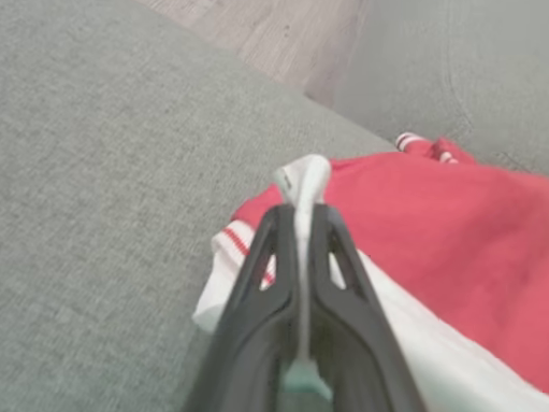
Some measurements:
Question: Is distance camera to the spot at 480,225 smaller than 100 mm?
Answer: no

Question: Tell me the distance between the camera and the spot at 139,167. I need it in millimeters.
Answer: 195

Question: How far does the camera sit from the spot at 215,187 in millimeters?
Answer: 204

Question: quick q: the spot at 315,258 under 160 mm from the cam?
Answer: yes

Question: How far does the spot at 441,189 lie from the point of view of this shot in millimeters?
Answer: 212

Question: What's the camera's distance to the spot at 484,19 in millimeters?
Answer: 556

